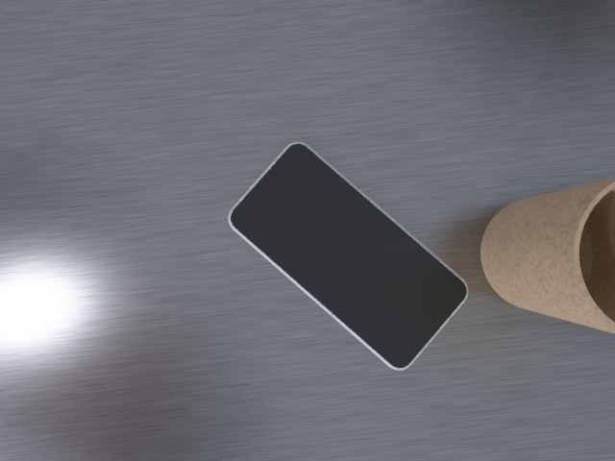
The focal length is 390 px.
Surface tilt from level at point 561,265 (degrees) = 90 degrees
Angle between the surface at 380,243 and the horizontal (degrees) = 0 degrees
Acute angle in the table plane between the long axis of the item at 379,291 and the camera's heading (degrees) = 51 degrees
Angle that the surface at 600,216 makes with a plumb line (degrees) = 0 degrees
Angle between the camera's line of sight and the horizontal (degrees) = 87 degrees
